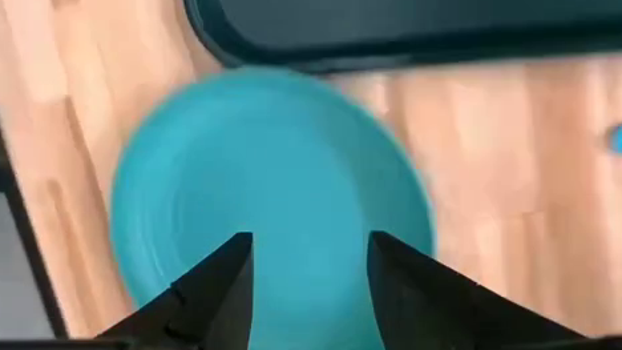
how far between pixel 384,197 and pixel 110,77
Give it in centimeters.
24.7 cm
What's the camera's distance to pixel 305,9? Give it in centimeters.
31.1 cm
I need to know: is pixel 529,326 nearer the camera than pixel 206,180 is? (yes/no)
yes
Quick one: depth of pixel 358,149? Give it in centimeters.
31.2 cm
